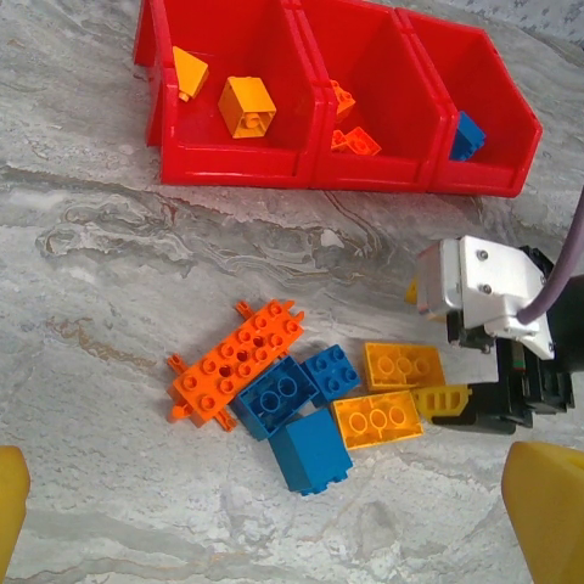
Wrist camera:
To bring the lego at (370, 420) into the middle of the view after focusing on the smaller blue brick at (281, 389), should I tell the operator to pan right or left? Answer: Right
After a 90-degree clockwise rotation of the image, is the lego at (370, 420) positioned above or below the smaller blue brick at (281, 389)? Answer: Below
